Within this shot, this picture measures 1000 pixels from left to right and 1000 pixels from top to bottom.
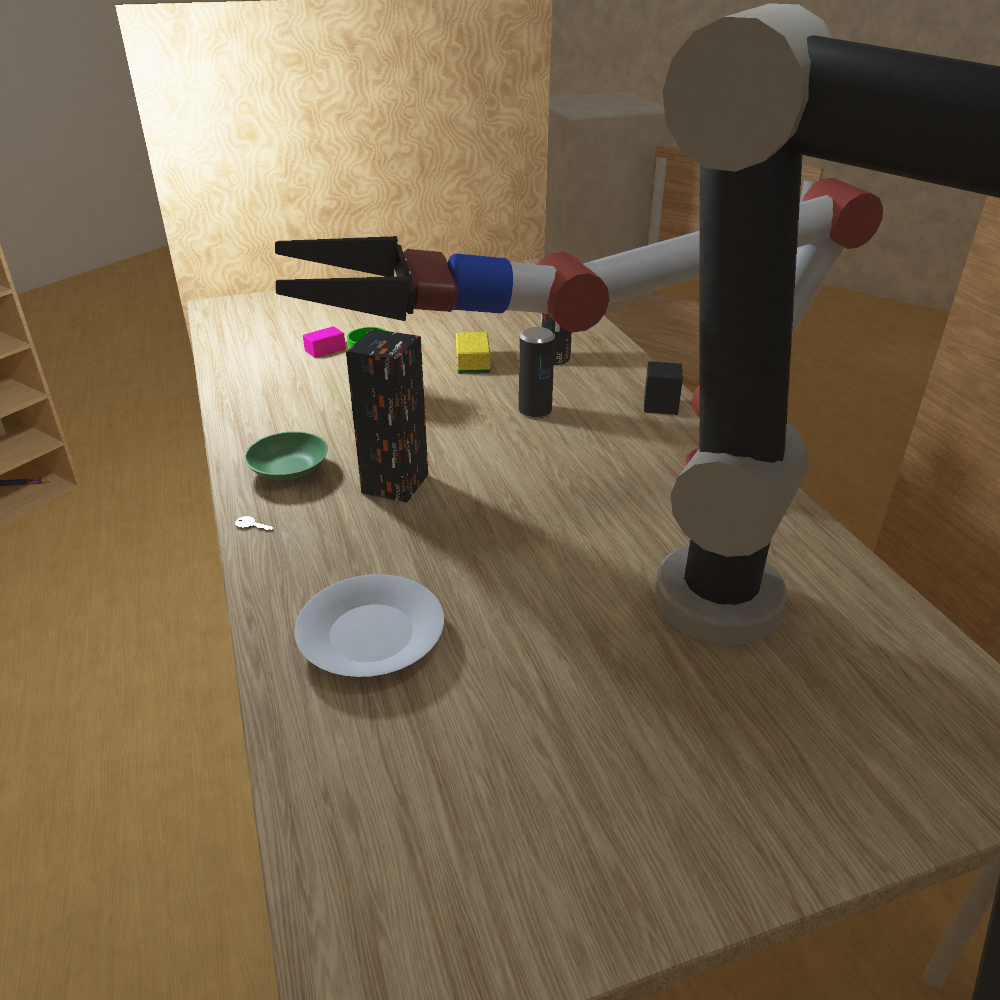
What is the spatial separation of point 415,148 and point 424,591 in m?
1.107

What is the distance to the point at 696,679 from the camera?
895 mm

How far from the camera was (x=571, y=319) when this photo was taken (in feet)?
2.975

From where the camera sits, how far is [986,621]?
1.623 meters

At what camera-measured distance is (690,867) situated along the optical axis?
28.36 inches

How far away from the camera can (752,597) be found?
37.18 inches

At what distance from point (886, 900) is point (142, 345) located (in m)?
3.106

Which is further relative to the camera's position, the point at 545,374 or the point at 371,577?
the point at 545,374

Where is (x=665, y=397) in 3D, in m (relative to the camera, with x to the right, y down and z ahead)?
(0.259, -0.160, 1.341)

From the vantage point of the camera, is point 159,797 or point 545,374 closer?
point 545,374

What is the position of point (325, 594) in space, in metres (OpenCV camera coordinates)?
(-0.199, 0.108, 0.977)

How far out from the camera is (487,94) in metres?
1.717

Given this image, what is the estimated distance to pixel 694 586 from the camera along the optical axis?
95.0 centimetres

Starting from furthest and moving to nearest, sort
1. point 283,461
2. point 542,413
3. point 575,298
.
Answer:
1. point 542,413
2. point 283,461
3. point 575,298

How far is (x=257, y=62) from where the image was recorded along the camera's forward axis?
155.4cm

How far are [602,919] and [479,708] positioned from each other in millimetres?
241

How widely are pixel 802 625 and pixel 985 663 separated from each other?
7.38 inches
